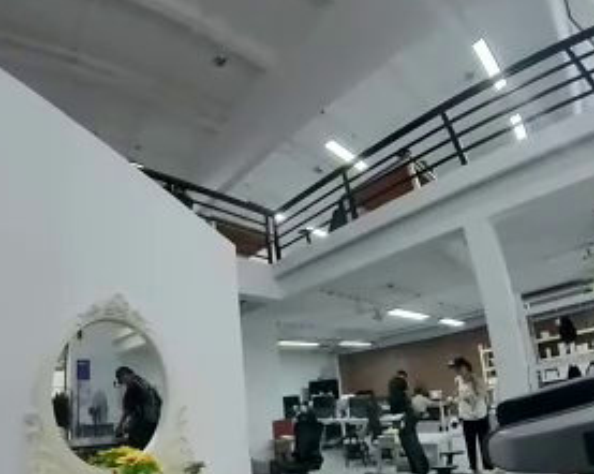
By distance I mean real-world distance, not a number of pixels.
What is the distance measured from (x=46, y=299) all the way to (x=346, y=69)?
174.57 inches

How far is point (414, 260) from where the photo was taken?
3.611m

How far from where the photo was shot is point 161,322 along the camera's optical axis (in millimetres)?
1258

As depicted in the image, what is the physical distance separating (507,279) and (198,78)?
475.0 centimetres

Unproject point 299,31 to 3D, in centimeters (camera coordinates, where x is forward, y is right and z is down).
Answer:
(435.9, 7.5, -286.7)

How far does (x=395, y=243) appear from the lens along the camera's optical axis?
311.2 centimetres

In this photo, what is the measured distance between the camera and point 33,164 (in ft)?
3.718

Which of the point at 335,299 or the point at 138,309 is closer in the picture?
the point at 138,309

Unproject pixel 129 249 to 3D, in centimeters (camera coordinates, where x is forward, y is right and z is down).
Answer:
(130.3, -72.0, 3.2)

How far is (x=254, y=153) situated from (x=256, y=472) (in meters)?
4.548

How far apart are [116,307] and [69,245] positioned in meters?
0.316

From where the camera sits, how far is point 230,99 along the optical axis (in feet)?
17.024

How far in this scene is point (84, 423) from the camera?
0.864 m

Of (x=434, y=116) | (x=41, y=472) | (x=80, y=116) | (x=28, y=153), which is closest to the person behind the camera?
(x=41, y=472)

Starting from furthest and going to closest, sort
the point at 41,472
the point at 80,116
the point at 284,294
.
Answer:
the point at 80,116 > the point at 284,294 > the point at 41,472

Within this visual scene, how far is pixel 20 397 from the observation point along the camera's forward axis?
72.9 centimetres

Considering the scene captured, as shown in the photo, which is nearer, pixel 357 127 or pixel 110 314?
pixel 110 314

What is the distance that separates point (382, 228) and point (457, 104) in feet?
4.939

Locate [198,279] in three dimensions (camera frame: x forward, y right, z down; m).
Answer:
(1.526, -0.481, 0.199)

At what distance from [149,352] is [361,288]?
3.779m

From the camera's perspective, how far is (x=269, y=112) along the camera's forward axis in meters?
5.035

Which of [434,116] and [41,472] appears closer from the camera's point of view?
[41,472]

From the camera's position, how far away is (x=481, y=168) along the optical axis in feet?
8.610
